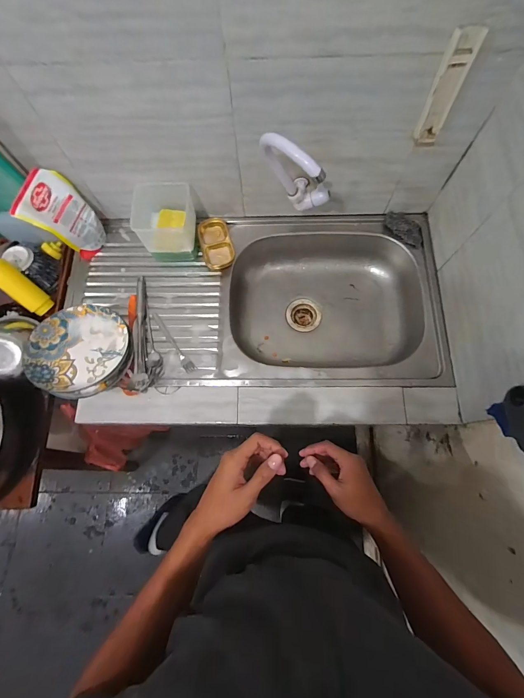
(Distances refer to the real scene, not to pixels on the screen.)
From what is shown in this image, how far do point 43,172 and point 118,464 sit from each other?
2.792 ft

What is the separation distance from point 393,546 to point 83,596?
147.5 centimetres

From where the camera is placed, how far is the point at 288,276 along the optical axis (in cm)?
100.0

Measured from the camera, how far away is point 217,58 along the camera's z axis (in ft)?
1.828

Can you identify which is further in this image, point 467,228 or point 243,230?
point 243,230

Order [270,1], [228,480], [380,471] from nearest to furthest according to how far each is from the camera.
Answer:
[228,480] → [270,1] → [380,471]

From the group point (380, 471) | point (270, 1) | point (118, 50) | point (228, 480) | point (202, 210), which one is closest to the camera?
point (228, 480)

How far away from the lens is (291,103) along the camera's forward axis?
0.633 meters

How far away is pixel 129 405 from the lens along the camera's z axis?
2.613 feet

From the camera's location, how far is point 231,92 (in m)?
0.614

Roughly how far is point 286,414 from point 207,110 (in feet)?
2.184

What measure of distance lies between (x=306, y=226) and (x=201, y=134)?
379 mm

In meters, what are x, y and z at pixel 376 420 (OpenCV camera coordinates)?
(0.268, 0.168, 0.756)

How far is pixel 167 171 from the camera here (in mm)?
791

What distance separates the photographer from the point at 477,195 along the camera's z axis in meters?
0.688

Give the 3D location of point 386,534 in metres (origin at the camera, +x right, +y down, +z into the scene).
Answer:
(0.181, 0.271, 0.471)

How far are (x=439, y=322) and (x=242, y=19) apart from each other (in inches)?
28.38

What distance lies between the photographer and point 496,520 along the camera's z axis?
0.638m

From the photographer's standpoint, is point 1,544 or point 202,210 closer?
point 202,210

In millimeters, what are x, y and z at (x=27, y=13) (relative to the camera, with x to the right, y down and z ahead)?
(-369, -527, 509)

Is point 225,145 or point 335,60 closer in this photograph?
point 335,60

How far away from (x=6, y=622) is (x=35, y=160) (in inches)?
64.20

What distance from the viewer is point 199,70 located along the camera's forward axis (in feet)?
1.898
